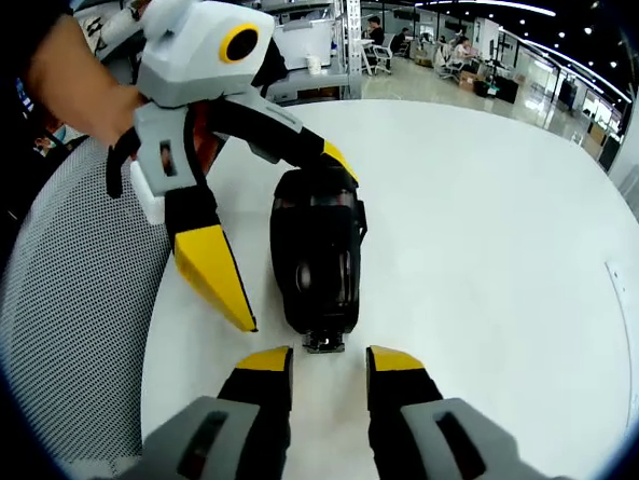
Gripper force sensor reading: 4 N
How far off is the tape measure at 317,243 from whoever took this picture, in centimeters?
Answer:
11.1 cm
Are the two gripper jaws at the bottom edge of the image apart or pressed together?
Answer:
The two jaws are apart, with a gap between them.
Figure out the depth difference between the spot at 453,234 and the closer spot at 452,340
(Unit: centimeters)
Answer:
5.5 cm
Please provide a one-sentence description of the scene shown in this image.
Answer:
A hand-held gripper is positioned near a dark, elongated object on a table, with a mesh-backed chair to the left and an office in which people are seated in the background.
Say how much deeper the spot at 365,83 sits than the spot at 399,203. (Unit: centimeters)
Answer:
253.4 cm
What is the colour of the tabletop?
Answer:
White
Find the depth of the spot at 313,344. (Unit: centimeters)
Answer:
12.5 cm
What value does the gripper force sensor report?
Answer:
The gripper force sensor reports a value of 4 N.
